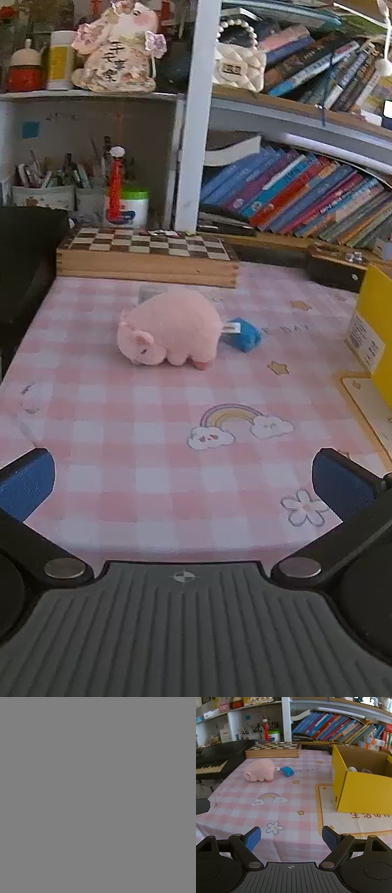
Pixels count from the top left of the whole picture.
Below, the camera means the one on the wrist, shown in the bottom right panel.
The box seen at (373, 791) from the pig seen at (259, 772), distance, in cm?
Just about 32.7 cm.
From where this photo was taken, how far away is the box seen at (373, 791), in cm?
The depth is 24.0 cm.
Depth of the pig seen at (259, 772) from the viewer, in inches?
Maybe 15.1 in.
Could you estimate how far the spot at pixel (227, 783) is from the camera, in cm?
It's 42.4 cm away.
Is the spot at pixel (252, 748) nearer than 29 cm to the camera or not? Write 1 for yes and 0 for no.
0
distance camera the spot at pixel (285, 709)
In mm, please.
Looks like 549 mm.
